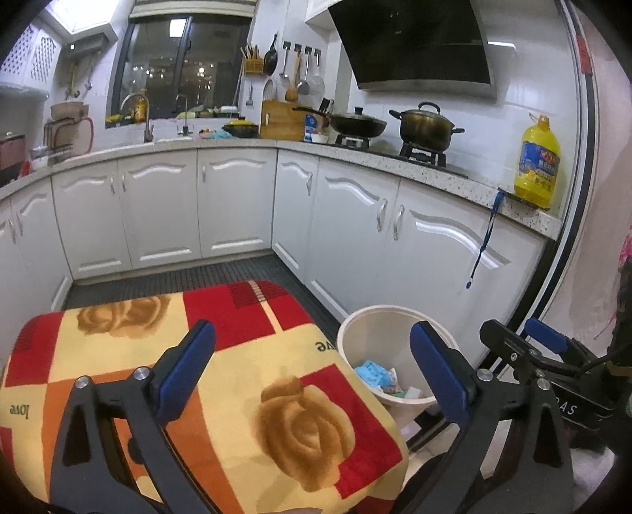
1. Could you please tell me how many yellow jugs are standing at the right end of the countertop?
One jug
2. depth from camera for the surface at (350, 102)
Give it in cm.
~147.1 cm
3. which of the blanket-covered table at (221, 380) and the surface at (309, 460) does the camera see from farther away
the blanket-covered table at (221, 380)
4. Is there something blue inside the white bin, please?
Yes, there is a crumpled light-blue item in the bin.
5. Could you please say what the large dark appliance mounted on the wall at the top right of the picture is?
A range hood
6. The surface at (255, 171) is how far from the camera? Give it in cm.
~130.7 cm
